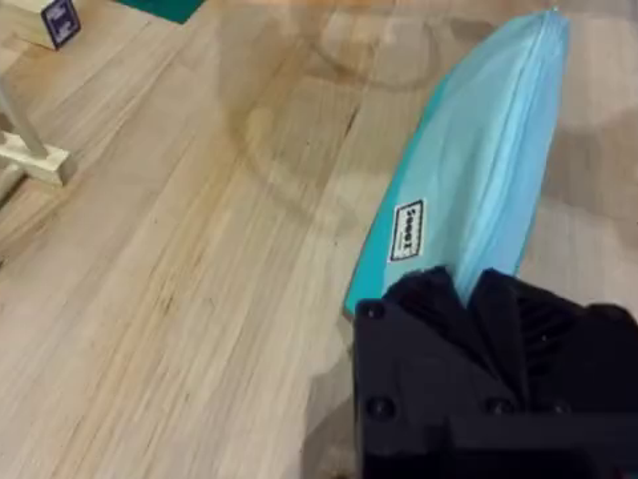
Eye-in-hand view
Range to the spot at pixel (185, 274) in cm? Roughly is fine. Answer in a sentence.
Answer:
It's roughly 27 cm from the lens.
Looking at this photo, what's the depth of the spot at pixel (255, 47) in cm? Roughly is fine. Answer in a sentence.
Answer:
It's 37 cm away.
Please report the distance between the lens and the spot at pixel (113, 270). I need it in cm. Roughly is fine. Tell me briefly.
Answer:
About 27 cm from the camera.
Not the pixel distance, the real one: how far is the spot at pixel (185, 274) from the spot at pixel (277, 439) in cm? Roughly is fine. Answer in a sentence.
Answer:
I'd say 10 cm.
